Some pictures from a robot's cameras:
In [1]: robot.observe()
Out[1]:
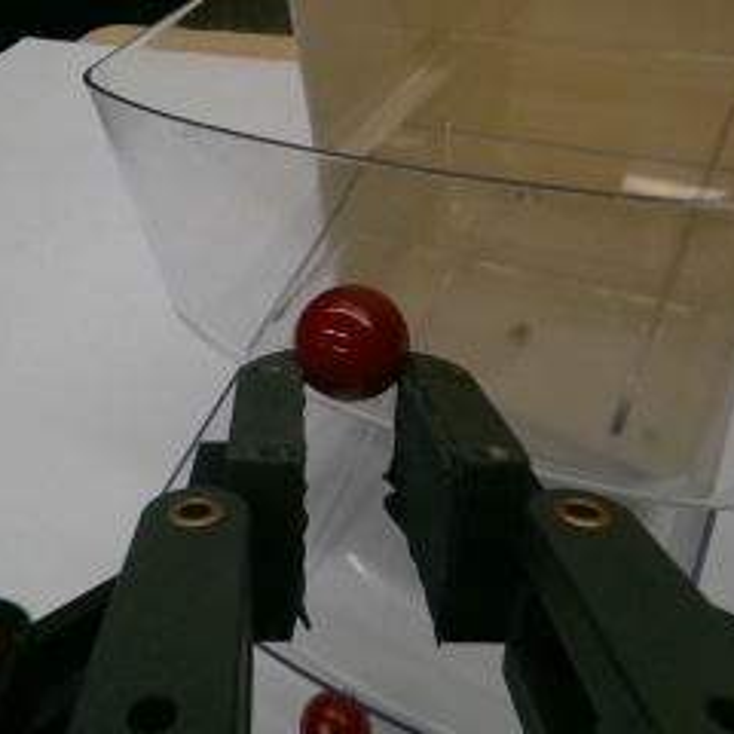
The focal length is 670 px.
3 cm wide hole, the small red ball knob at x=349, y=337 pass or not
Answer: yes
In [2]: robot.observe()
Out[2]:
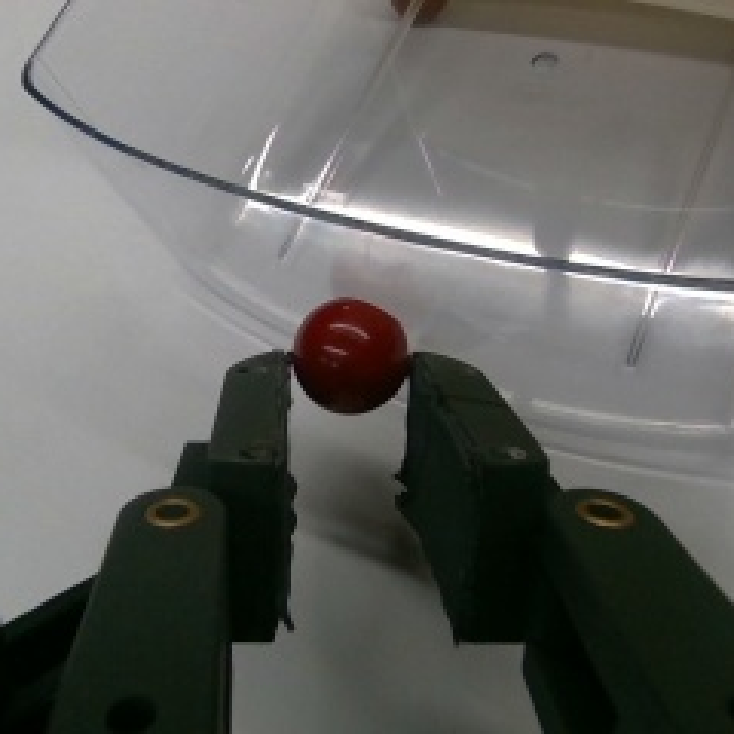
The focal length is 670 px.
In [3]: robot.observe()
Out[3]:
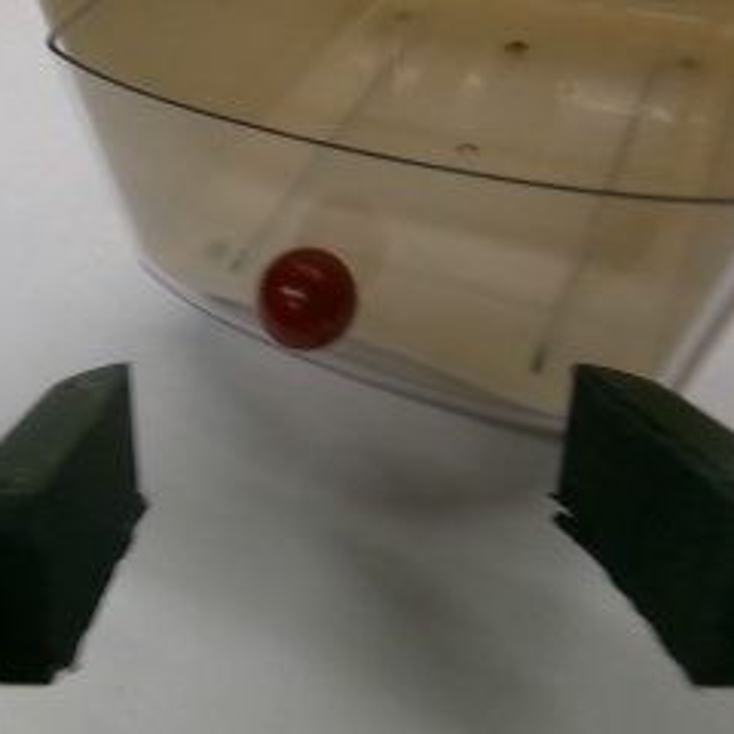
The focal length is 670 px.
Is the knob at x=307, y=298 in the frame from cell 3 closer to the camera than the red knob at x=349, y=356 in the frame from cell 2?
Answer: no
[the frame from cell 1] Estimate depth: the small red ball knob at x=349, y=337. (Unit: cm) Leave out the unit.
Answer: 10.1
